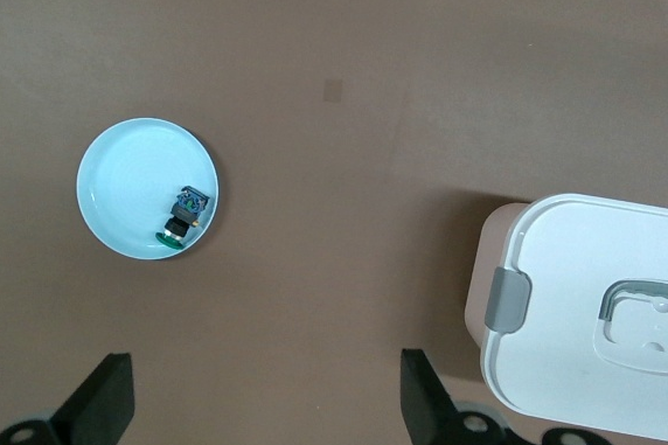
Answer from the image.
Q: Determine the left-right offset of the white lidded box at (586, 311) from the fingertips. Give it in m.
A: 0.301 right
Q: Is the gripper going to be short of the white lidded box at (586, 311) even after moving 0.1 m in the direction it points? True or false?
A: True.
